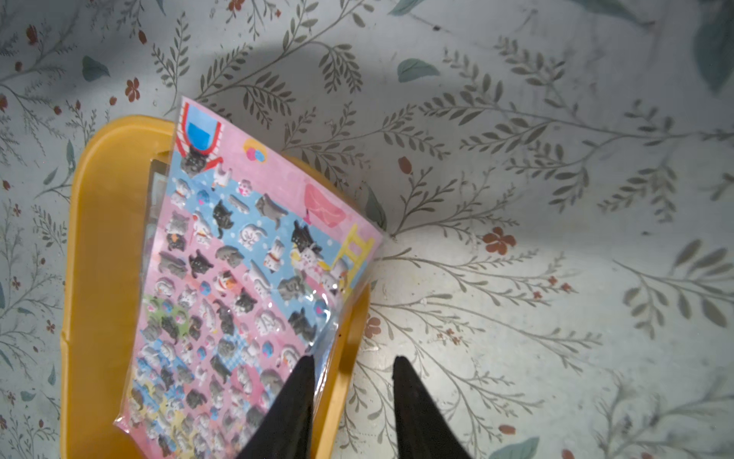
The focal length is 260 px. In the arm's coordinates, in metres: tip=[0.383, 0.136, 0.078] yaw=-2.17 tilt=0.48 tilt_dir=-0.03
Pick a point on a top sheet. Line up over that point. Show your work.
Top sheet: pixel (239, 278)
Where the gripper would land: (386, 305)
Error right in the image ≈ -0.057 m
Error up in the image ≈ 0.027 m
Image right, in the arm's axes = (cos(yaw), sin(yaw)) = (cos(-2.17), sin(-2.17)) = (-0.564, -0.826)
Image up, in the arm's axes = (-sin(yaw), cos(yaw)) = (0.826, -0.564)
Move = error right · image right + error up · image up = -0.057 · (-0.564, -0.826) + 0.027 · (0.826, -0.564) = (0.054, 0.032) m
Target = tip + move = (0.383, 0.136) + (0.054, 0.032) = (0.437, 0.168) m
Distance to move = √(0.054² + 0.032²) = 0.063 m
Lined up before moving (within 0.02 m)? 0.063 ≥ 0.02, so no
